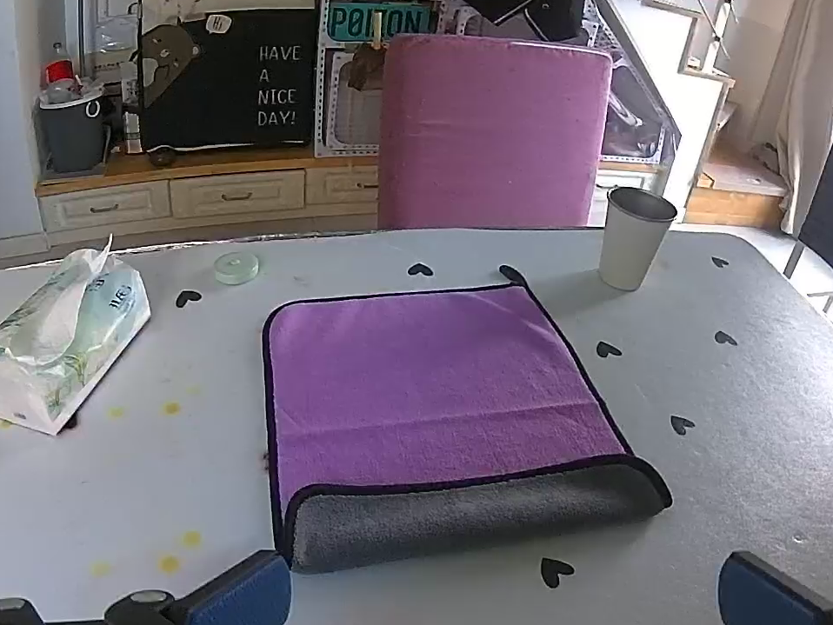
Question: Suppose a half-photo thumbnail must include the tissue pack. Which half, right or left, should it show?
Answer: left

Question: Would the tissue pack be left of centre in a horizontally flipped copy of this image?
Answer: no

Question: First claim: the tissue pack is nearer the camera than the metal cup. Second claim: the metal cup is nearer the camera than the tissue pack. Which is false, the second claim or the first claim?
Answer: the second claim

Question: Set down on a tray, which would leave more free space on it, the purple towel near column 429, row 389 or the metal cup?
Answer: the metal cup

